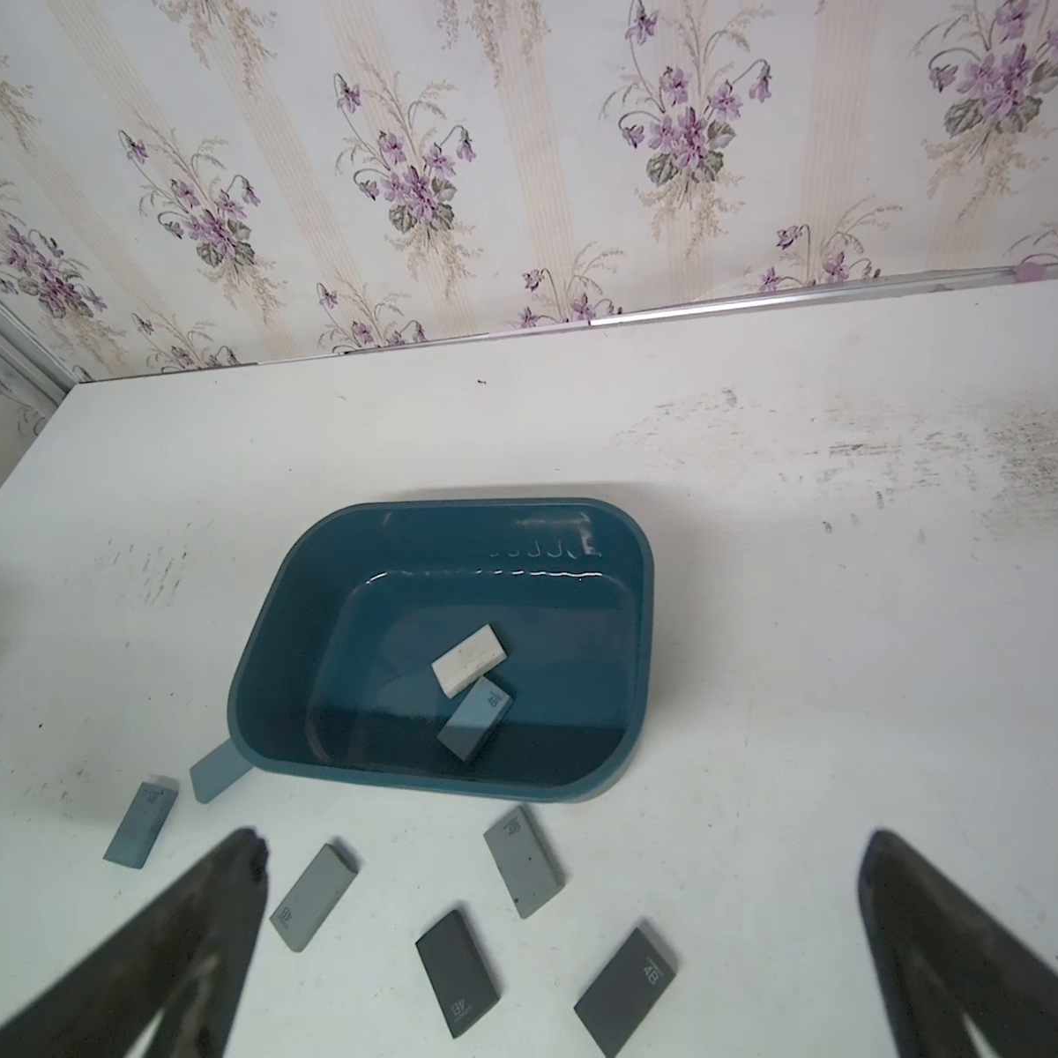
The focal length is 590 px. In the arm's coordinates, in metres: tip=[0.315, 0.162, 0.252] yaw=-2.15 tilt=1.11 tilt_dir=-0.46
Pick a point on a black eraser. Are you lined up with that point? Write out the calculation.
Black eraser: at (460, 979)
Going straight down, the gripper lands at: (671, 950)
Offset right in the image ≈ -0.105 m
Offset up in the image ≈ -0.011 m
Image right, in the arm's axes = (cos(yaw), sin(yaw)) = (cos(-2.15), sin(-2.15)) = (-0.547, -0.837)
Image up, in the arm's axes = (-sin(yaw), cos(yaw)) = (0.837, -0.547)
Move = offset right · image right + offset up · image up = -0.105 · (-0.547, -0.837) + (-0.011) · (0.837, -0.547) = (0.048, 0.094) m
New position = tip + move = (0.315, 0.162) + (0.048, 0.094) = (0.363, 0.256) m
Distance to move = √(0.048² + 0.094²) = 0.106 m
Lined up (within 0.02 m)? 0.106 ≥ 0.02, so no
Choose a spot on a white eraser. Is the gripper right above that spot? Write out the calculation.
White eraser: at (466, 663)
Going straight down, the gripper lands at: (671, 950)
Offset right in the image ≈ -0.114 m
Offset up in the image ≈ 0.144 m
Image right, in the arm's axes = (cos(yaw), sin(yaw)) = (cos(-2.15), sin(-2.15)) = (-0.547, -0.837)
Image up, in the arm's axes = (-sin(yaw), cos(yaw)) = (0.837, -0.547)
Move = offset right · image right + offset up · image up = -0.114 · (-0.547, -0.837) + 0.144 · (0.837, -0.547) = (0.183, 0.017) m
New position = tip + move = (0.315, 0.162) + (0.183, 0.017) = (0.498, 0.179) m
Distance to move = √(0.183² + 0.017²) = 0.184 m
Lined up (within 0.02 m)? 0.184 ≥ 0.02, so no
